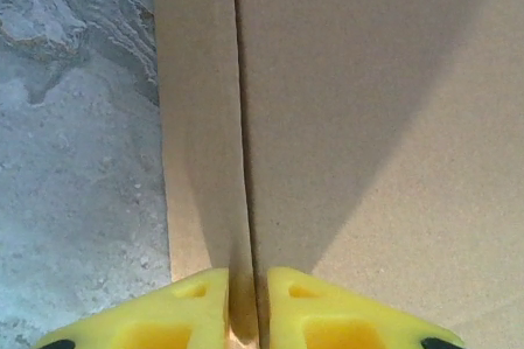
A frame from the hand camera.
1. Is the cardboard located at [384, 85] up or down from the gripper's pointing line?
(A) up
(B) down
A
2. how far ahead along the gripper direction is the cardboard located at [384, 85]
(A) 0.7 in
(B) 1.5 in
B
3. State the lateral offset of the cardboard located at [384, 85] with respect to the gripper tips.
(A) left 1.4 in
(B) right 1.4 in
B
